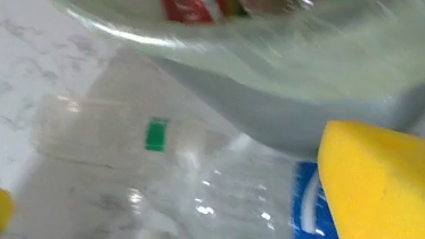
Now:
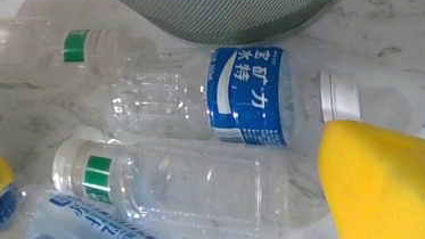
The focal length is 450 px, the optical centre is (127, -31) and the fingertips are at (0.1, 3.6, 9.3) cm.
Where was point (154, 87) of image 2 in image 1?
[237, 192]
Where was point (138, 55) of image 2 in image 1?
[218, 154]
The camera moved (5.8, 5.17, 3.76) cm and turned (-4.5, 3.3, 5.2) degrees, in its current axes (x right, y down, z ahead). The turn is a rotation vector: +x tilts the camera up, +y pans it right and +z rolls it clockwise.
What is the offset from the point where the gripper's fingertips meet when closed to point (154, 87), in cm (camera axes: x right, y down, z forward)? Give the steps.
Match in image 1: (237, 192)
Lens distortion: small
Without the rotation = (237, 192) rotated by (4.5, -3.3, -5.2) degrees = (224, 138)
Parallax in x = 224 - 154 = 70 px
Pixels from centre = 224 - 127 = 97 px
Depth = (focal length · move right - pixels from centre · move ahead) / parallax = (450 · 5.8 - 97 · 3.76) / 70 = (2610 - 364.72) / 70 = 2245.28 / 70 = 32.1 cm
Right of the camera = (x - centre x) · depth / focal length = (154 - 127) · 32.1 / 450 = 1.9 cm
Down from the camera = (y - centre y) · depth / focal length = (87 - (-31)) · 32.1 / 450 = 8.4 cm
Offset = (right, down, depth) - fingertips = (1.9, 8.4, 32.1) - (0.1, 3.6, 9.3) = (1.8, 4.8, 22.8) cm
Between the fingers? no
